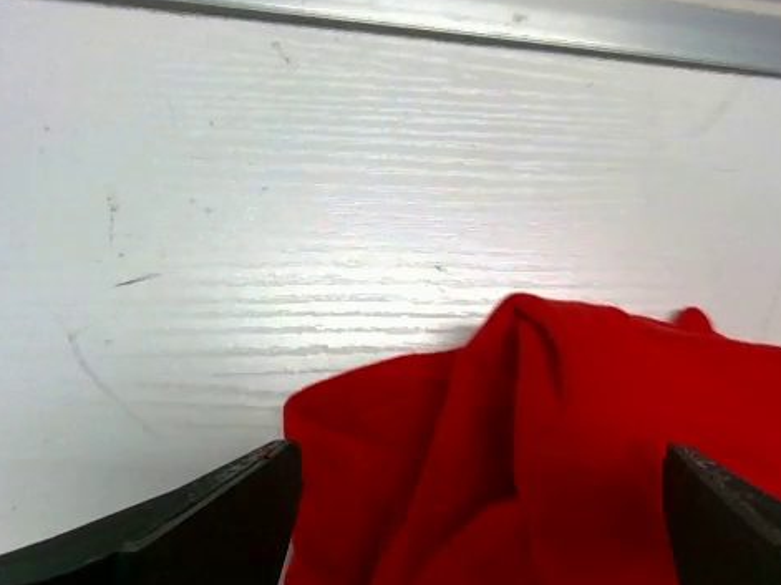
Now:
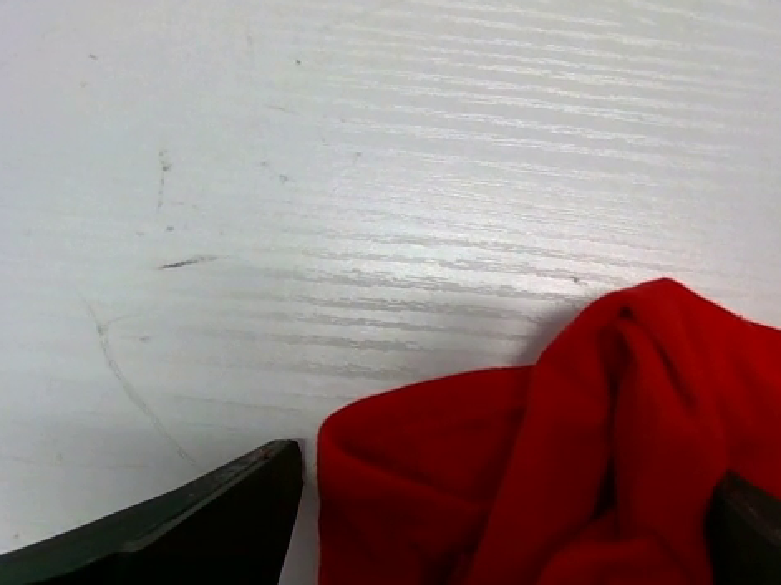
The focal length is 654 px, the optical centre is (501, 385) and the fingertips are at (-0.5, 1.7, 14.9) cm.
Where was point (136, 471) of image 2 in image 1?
[108, 446]
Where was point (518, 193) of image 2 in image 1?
[388, 207]
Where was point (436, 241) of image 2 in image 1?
[330, 248]
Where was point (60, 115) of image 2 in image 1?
[24, 173]
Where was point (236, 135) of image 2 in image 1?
[167, 180]
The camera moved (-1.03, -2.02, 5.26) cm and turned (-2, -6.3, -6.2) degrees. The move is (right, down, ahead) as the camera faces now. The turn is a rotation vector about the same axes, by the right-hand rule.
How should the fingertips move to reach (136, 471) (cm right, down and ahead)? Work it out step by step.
In image 1: (108, 446)
Lens distortion: small
With the camera's turn undone = (108, 446) rotated by (2, 6.3, 6.2) degrees = (198, 384)
Shift in y = 384 - 471 = -87 px
Pixels from centre = 384 - 385 = -1 px
Depth = (focal length × move down - pixels from centre × move ahead) / shift = (654 × (-2.02) - (-1) × 5.26) / (-87) = (-1321.08 - (-5.26)) / (-87) = -1315.82 / (-87) = 15.1 cm
Right of the camera = (x - centre x) × depth / focal length = (136 - 501) × 15.1 / 654 = -8.4 cm
Down from the camera = (y - centre y) × depth / focal length = (471 - 385) × 15.1 / 654 = 2.0 cm
From the fingertips = (right, down, depth) - fingertips = (-8.4, 2.0, 15.1) - (-0.5, 1.7, 14.9) = (-7.9, 0.3, 0.2) cm
Is that point where the fingertips would close? no
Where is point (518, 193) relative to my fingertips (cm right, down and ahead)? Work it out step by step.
In image 1: (388, 207)
Lens distortion: small
With the camera's turn undone = (388, 207) rotated by (2, 6.3, 6.2) degrees = (481, 177)
Shift in x = 481 - 518 = -37 px
Pixels from centre = 481 - 501 = -20 px
Depth = (focal length × move right - pixels from centre × move ahead) / shift = (654 × (-1.03) - (-20) × 5.26) / (-37) = (-673.62 - (-105.2)) / (-37) = -568.42 / (-37) = 15.4 cm
Right of the camera = (x - centre x) × depth / focal length = (518 - 501) × 15.4 / 654 = 0.4 cm
Down from the camera = (y - centre y) × depth / focal length = (193 - 385) × 15.4 / 654 = -4.5 cm
From the fingertips = (right, down, depth) - fingertips = (0.4, -4.5, 15.4) - (-0.5, 1.7, 14.9) = (0.9, -6.2, 0.5) cm
Is that point where the fingertips would close? no
